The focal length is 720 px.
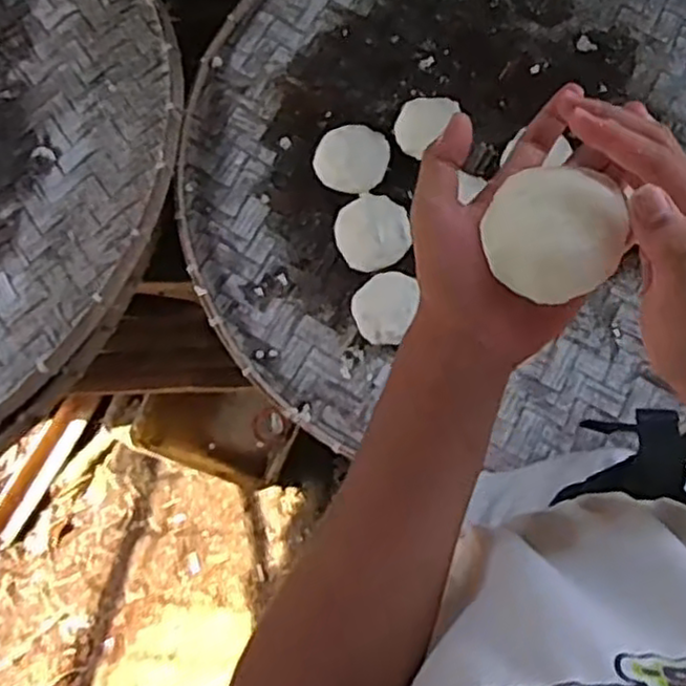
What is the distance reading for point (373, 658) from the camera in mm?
389

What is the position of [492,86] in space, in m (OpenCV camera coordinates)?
(0.179, -0.311, 0.811)

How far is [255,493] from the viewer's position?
4.700ft

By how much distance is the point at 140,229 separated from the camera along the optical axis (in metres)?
0.822

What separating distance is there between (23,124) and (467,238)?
713 mm

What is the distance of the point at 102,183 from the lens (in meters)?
0.856

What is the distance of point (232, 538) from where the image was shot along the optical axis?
149.0 cm

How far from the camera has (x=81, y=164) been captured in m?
0.869

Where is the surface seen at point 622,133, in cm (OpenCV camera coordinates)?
(13.1, -9.8, 30.8)

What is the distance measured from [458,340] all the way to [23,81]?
765 mm

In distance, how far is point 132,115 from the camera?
0.860 meters

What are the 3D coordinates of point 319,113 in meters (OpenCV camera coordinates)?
(-0.025, -0.276, 0.841)

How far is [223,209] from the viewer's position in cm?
83.8

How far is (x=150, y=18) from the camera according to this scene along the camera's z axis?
87.6cm
